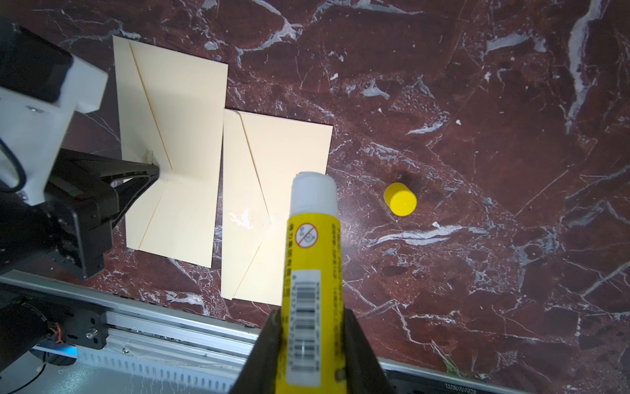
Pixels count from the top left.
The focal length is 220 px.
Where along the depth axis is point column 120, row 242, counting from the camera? 28.1 centimeters
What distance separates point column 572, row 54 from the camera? 18.9 centimeters
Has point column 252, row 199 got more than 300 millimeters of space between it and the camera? nope
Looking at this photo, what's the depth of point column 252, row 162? 23.7 centimeters
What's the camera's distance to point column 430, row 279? 26.6 centimeters
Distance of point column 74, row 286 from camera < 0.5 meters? yep
